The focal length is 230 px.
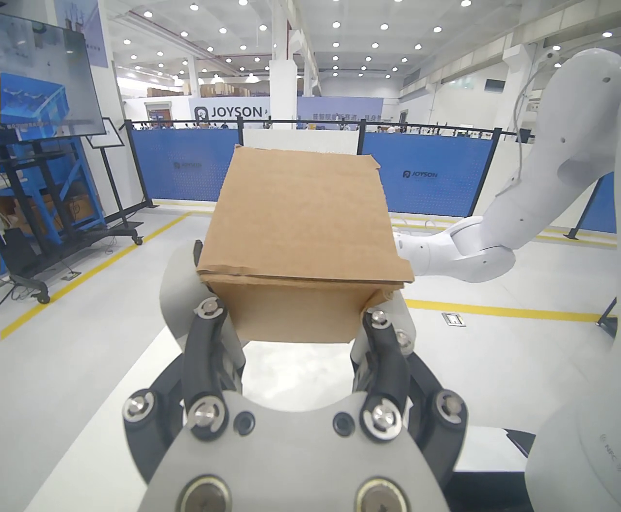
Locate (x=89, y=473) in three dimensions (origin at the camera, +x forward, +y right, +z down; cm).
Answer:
(32.8, -33.5, 34.4)

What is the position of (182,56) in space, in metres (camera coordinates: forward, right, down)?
(5.294, -2.781, -4.955)

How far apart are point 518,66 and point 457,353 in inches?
243.60

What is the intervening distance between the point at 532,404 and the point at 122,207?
397.3 centimetres

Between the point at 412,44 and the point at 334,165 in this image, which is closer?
the point at 334,165

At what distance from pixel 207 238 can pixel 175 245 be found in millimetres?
2572

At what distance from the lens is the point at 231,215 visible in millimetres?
102

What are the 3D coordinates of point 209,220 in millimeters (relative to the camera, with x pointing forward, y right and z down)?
(2998, -1136, -517)

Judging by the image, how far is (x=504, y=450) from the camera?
578mm

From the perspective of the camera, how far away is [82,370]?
111.7 centimetres

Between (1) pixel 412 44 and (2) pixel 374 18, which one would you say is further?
(1) pixel 412 44

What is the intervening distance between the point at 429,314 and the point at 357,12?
6.452 meters

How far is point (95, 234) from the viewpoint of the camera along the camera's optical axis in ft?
6.997

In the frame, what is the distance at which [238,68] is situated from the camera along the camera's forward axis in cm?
611.7

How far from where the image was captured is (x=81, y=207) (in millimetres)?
2399

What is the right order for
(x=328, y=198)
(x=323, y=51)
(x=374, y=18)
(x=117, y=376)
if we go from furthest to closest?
(x=323, y=51), (x=374, y=18), (x=117, y=376), (x=328, y=198)

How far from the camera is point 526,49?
380.9 cm

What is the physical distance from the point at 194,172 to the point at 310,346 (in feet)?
10.400

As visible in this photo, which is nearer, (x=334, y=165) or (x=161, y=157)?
(x=334, y=165)

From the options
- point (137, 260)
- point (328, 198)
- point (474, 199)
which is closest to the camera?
point (328, 198)

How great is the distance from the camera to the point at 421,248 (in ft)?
1.406

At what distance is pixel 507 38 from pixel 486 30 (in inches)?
17.63

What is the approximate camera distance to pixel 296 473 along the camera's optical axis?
4.8cm
